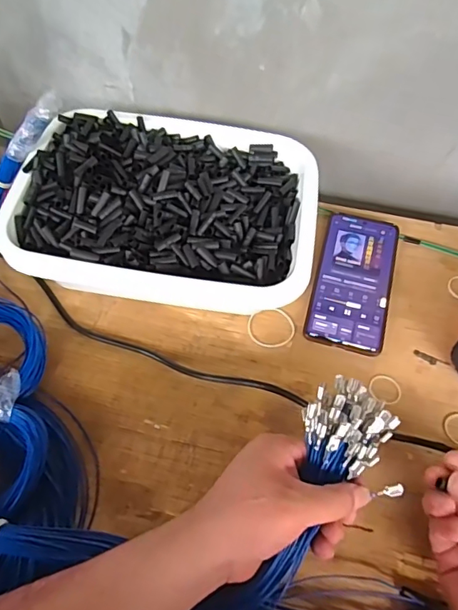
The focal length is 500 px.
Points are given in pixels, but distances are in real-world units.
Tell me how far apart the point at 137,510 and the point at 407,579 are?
8.74 inches

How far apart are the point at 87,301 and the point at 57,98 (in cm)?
19.9

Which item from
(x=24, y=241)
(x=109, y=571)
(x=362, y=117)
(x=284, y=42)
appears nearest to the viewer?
(x=109, y=571)

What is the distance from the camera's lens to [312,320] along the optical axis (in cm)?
50.6

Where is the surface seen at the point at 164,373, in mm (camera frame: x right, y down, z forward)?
(-63, 66, 477)

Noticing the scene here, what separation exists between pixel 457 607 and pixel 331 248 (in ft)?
1.12

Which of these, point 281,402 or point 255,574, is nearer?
point 255,574

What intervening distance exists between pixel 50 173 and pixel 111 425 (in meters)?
0.25

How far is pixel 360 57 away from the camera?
515 millimetres

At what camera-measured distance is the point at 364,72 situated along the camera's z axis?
52.9 cm

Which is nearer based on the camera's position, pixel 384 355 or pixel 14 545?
pixel 14 545

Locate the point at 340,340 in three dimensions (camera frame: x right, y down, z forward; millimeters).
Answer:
(110, 35, 496)

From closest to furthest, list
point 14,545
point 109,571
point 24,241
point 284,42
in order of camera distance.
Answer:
point 109,571 → point 14,545 → point 24,241 → point 284,42

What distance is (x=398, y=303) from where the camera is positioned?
52.7 centimetres

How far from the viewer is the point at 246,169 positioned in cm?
53.3

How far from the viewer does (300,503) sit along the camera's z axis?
34.5cm

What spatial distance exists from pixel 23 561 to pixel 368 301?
38.9cm

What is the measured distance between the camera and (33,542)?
360 mm

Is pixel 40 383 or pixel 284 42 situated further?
pixel 284 42

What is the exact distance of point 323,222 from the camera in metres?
0.56

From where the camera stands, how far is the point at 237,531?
0.34 metres

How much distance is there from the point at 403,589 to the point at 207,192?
1.248 ft

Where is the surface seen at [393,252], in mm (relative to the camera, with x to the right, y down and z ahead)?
(179, -57, 551)
